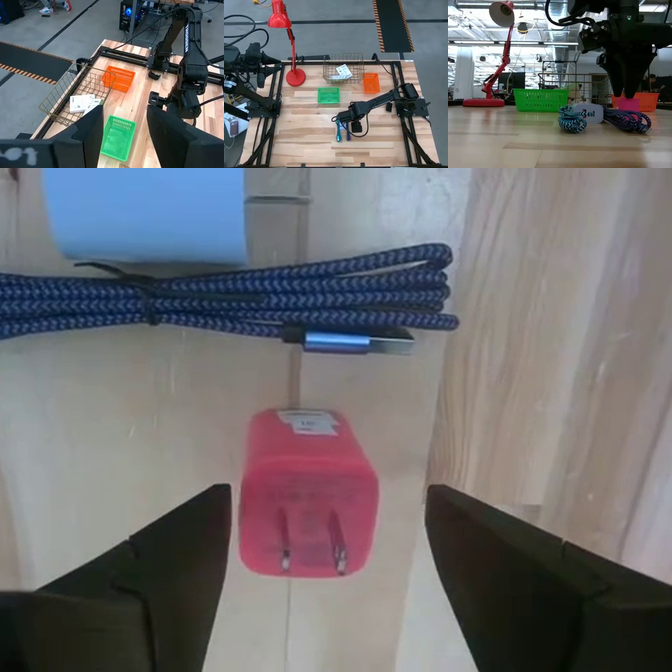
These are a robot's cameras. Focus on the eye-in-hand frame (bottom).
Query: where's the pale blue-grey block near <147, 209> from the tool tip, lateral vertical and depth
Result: 1.6 inches to the left, then 2.6 inches up, then 0.5 inches forward.
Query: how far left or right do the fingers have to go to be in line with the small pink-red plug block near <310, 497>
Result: 0.2 inches to the left.
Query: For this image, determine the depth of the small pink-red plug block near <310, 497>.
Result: 4.3 inches.
